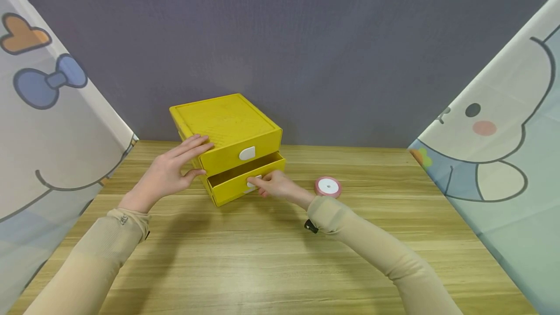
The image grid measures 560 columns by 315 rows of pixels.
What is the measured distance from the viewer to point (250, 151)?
420 millimetres

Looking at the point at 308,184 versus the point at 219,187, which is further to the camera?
the point at 308,184

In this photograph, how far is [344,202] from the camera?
565mm

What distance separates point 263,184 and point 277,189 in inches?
1.44

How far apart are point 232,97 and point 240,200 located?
0.309 meters

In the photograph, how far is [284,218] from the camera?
0.514 meters

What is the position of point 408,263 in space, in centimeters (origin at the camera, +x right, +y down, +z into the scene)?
(18.6, 17.2, 28.9)

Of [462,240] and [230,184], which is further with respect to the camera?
[462,240]

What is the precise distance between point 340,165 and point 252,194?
1.045 ft

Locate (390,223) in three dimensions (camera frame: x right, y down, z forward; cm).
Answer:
(29.1, 19.6, 53.0)

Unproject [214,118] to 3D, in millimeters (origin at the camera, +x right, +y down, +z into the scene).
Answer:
(-153, -99, 451)

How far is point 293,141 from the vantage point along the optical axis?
0.722 m

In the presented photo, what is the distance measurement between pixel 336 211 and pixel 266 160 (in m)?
0.228

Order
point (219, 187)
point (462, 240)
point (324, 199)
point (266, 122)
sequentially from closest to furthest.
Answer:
point (324, 199) → point (219, 187) → point (266, 122) → point (462, 240)

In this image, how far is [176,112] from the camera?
1.484 ft

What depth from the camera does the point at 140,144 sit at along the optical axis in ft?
2.181

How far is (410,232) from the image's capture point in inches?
20.24

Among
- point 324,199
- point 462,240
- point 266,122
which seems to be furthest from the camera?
point 462,240

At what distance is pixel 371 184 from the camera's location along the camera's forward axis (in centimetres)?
62.1

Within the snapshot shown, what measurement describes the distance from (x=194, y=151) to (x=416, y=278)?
403mm

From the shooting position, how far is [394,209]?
0.558 metres

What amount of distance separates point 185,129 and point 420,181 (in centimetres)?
71.9
